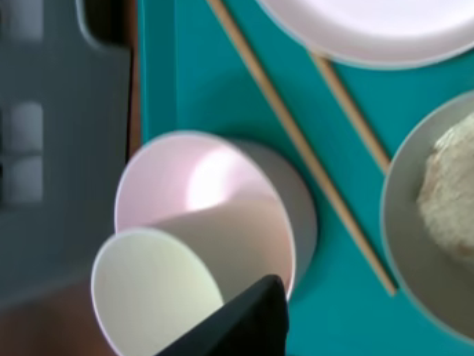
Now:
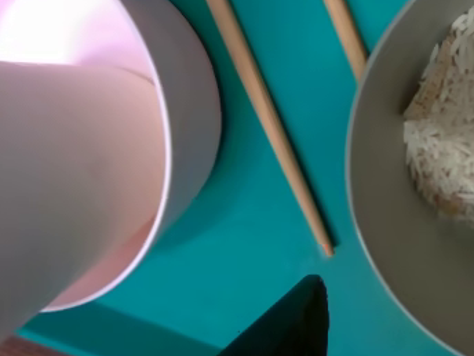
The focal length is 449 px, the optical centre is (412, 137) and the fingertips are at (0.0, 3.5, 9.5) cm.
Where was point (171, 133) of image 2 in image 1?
[291, 227]
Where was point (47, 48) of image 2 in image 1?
[212, 197]
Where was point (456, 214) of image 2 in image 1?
[464, 256]
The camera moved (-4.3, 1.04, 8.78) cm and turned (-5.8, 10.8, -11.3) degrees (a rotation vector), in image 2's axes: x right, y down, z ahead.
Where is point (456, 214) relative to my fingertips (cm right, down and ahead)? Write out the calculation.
Same point in image 1: (464, 256)
Lens distortion: small
With the camera's turn undone = (464, 256) rotated by (5.8, -10.8, 11.3) degrees = (360, 208)
Disparity in x = 360 - 456 = -96 px
Pixels from centre = 360 - 412 = -52 px
Depth = (focal length · move right - pixels from centre · move ahead) / disparity = (449 · (-4.3) - (-52) · 8.78) / (-96) = (-1930.7 - (-456.56)) / (-96) = -1474.14 / (-96) = 15.4 cm
Right of the camera = (x - centre x) · depth / focal length = (456 - 412) · 15.4 / 449 = 1.5 cm
Down from the camera = (y - centre y) · depth / focal length = (214 - 137) · 15.4 / 449 = 2.6 cm
From the fingertips = (right, down, depth) - fingertips = (1.5, 2.6, 15.4) - (0.0, 3.5, 9.5) = (1.5, -0.9, 5.9) cm
If I closed now, would that point be between the fingertips? no
